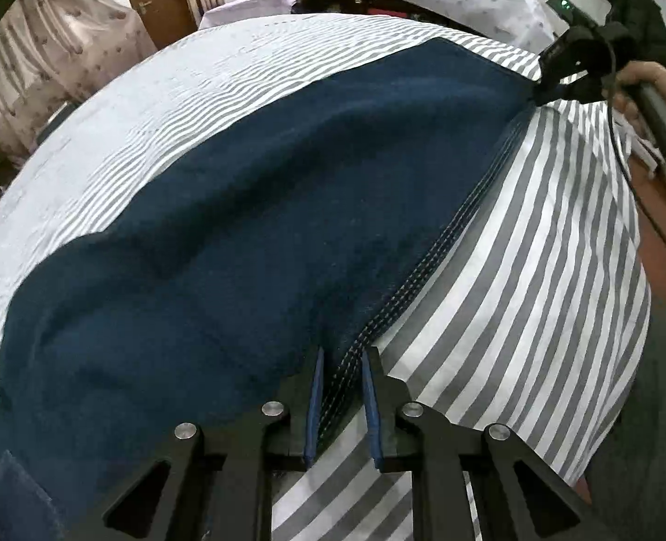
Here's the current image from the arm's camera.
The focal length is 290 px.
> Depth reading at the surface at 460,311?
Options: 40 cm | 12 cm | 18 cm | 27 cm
12 cm
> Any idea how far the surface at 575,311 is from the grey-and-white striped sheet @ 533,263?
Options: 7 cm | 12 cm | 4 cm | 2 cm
4 cm
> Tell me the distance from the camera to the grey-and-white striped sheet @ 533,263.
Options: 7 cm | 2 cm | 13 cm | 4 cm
13 cm
